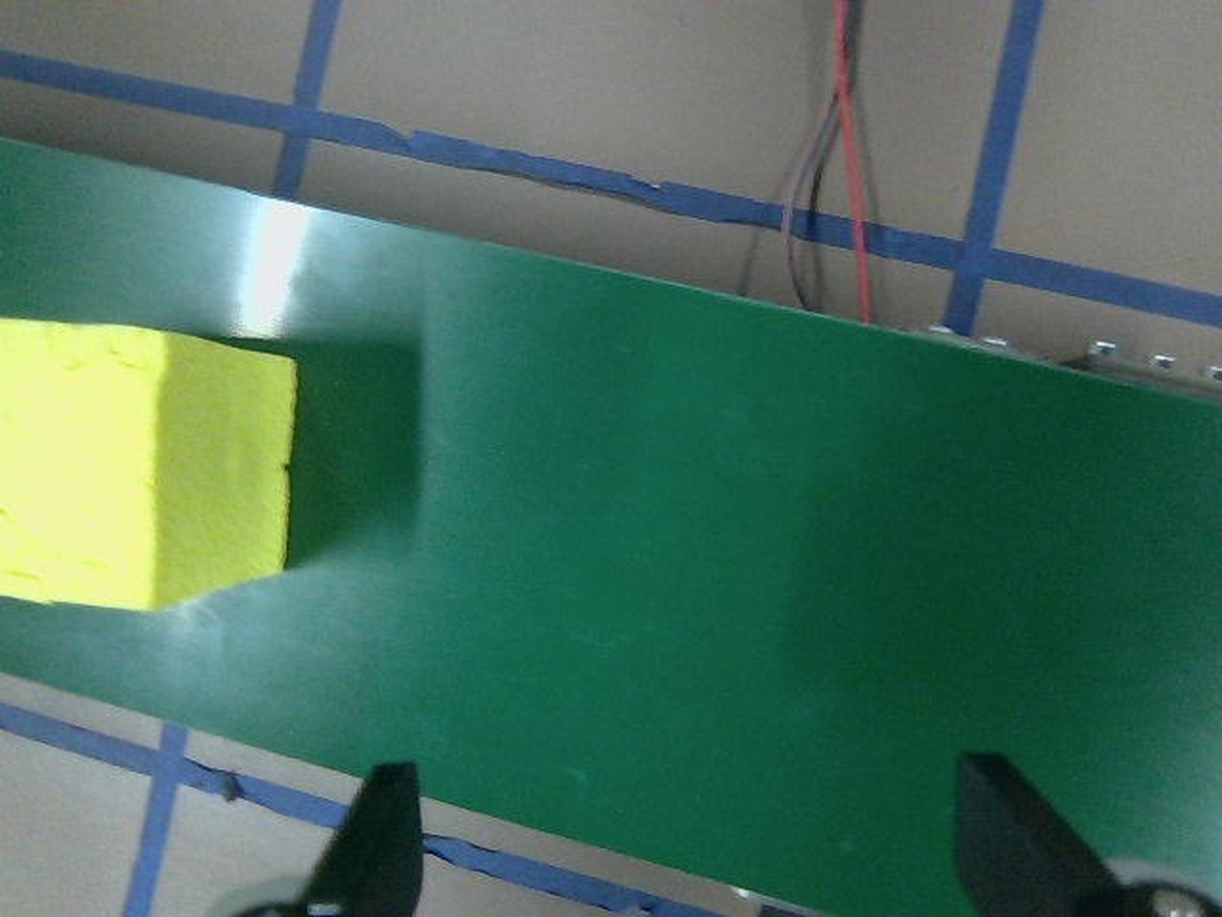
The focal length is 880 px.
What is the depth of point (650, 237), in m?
0.302
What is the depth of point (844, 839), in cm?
22.6
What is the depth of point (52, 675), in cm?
25.1
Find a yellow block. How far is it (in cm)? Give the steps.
Position in the image: (146, 440)
Endpoints: (132, 608), (149, 330)
Size in pixels = sqrt((149 - 132)^2 + (608 - 330)^2) = 279 px
Actual size: about 6.0 cm
Distance = focal length * actual size / size in pixels = 880 * 6.0 / 279 = 18.9 cm
